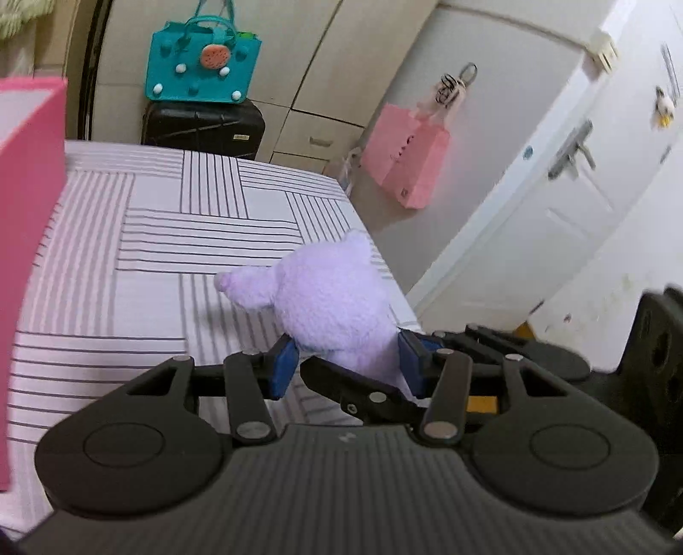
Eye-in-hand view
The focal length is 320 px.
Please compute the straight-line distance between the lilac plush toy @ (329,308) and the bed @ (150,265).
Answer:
~165 mm.
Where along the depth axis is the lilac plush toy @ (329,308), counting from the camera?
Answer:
~144 mm.
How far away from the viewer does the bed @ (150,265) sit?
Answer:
~218 mm.
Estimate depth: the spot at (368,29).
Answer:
~882 mm.
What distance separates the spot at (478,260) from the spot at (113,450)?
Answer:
~1038 mm.
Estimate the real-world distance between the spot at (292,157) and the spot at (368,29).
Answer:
~581 mm.
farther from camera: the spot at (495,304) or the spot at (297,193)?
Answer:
The spot at (495,304).
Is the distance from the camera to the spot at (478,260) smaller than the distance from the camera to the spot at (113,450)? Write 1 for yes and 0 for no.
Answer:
0
